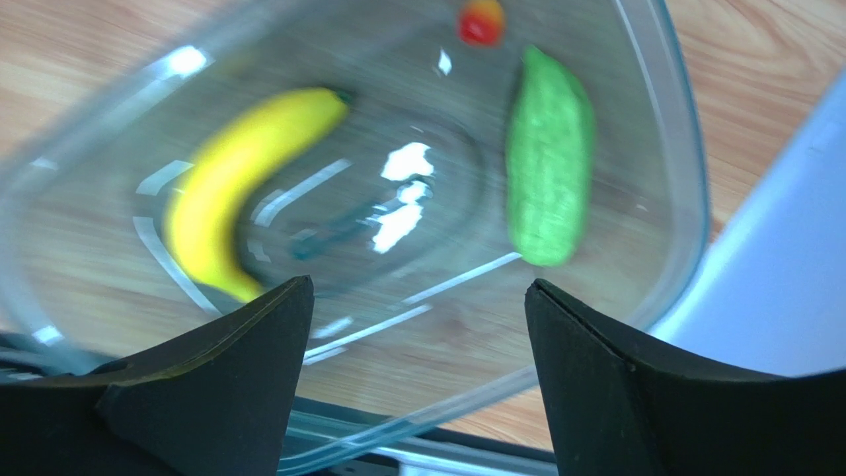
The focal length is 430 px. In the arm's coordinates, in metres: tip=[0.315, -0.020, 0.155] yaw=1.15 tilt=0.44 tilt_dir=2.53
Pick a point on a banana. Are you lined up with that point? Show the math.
Banana: pixel (283, 126)
Where the gripper would land: (398, 168)
Gap right in the image: about -0.062 m
Gap up in the image: about 0.036 m
Image right, in the arm's axes = (cos(yaw), sin(yaw)) = (cos(1.15), sin(1.15)) = (0.408, 0.913)
Image up, in the arm's axes = (-sin(yaw), cos(yaw)) = (-0.913, 0.408)
Move = gap right * image right + gap up * image up = -0.062 * (0.408, 0.913) + 0.036 * (-0.913, 0.408) = (-0.058, -0.042) m
Goal = tip + move = (0.315, -0.020) + (-0.058, -0.042) = (0.257, -0.062) m
Length of the move = sqrt((-0.058)^2 + (-0.042)^2) = 0.072 m
Lined up (within 0.02 m)? 0.072 >= 0.02, so no
